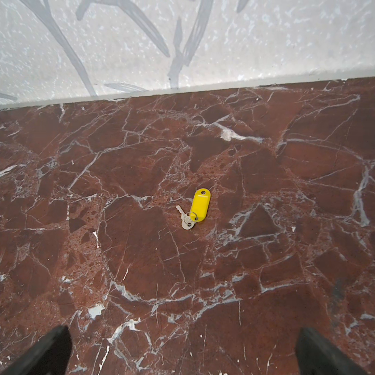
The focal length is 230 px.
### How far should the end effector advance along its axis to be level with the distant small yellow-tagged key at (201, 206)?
211 mm.

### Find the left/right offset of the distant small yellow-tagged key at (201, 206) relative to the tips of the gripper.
Right: 31 mm.

